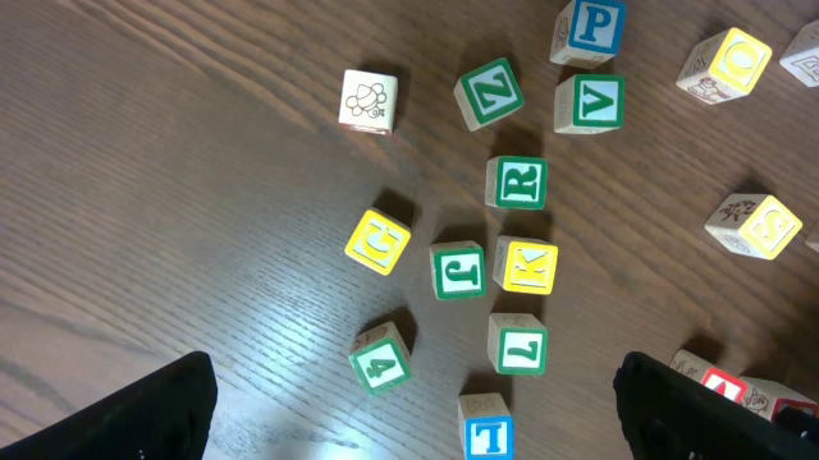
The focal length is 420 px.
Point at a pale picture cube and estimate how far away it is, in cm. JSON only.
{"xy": [367, 88], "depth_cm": 23.6}
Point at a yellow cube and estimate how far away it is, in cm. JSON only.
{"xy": [379, 240], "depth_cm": 24.5}
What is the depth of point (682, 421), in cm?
7.3
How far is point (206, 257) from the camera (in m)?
0.27
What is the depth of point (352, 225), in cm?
27.4
